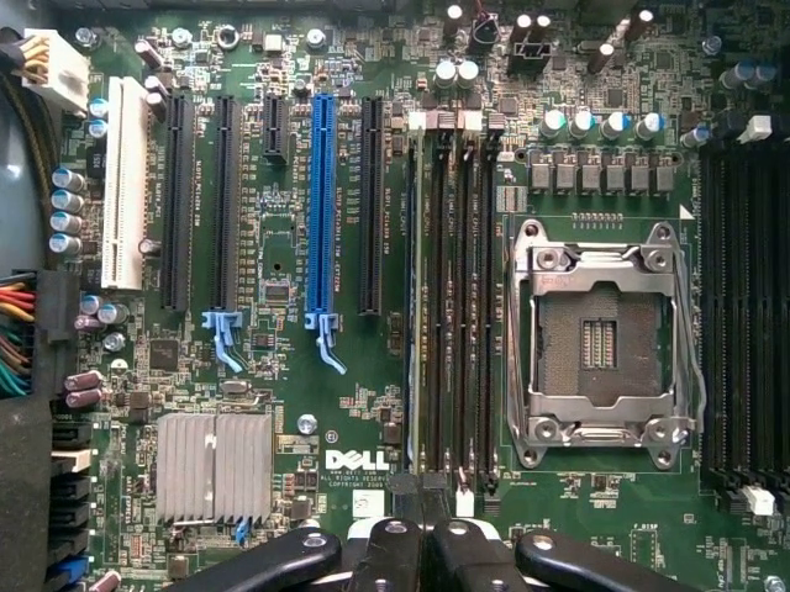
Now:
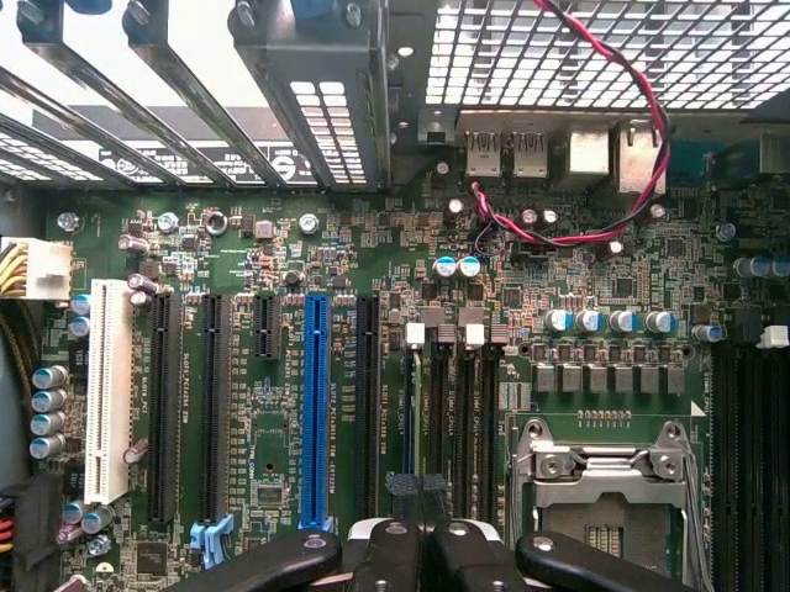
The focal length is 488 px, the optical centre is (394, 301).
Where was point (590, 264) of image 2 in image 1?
[582, 76]
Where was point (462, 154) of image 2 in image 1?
out of view
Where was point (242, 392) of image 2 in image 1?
[252, 196]
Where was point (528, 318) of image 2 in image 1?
[524, 126]
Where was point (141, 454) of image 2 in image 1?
[155, 247]
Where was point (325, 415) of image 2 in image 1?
[331, 213]
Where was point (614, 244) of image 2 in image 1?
[605, 47]
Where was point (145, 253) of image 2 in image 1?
[159, 67]
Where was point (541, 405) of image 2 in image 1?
[537, 207]
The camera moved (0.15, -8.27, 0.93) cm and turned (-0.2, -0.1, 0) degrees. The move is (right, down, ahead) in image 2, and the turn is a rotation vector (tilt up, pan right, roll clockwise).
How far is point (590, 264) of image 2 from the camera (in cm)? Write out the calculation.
Same point in image 1: (582, 76)
Lens distortion: small
With the camera's turn undone = (582, 76) rotated by (0.2, 0.1, 0) degrees = (583, 74)
Shift in y = 74 − 264 = -190 px
Pixels from centre = 74 − 301 = -227 px
Depth = (focal length × move down − pixels from centre × move ahead) / shift = (488 × (-8.27) − (-227) × 0.93) / (-190) = (-4035.76 − (-211.11)) / (-190) = -3824.65 / (-190) = 20.1 cm
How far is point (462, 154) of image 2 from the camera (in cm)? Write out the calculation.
Same point in image 1: out of view, so can't triangulate
Depth ≈ 19.4 cm
